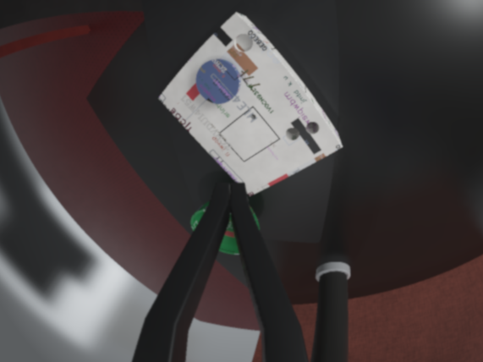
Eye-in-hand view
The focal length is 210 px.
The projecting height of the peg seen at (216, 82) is 7 mm.
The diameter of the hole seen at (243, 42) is 21 mm.
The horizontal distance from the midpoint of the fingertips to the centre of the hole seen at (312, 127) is 56 mm.
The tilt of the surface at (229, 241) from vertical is 19 degrees.
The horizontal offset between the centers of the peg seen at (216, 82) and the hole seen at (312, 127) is 124 mm.
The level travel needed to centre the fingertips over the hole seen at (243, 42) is 87 mm.
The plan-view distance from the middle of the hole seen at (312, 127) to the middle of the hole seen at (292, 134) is 26 mm.
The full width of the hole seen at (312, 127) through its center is 16 mm.
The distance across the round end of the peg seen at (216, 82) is 54 mm.
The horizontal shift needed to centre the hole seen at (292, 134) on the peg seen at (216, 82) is 109 mm.
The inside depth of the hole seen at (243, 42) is 6 mm.
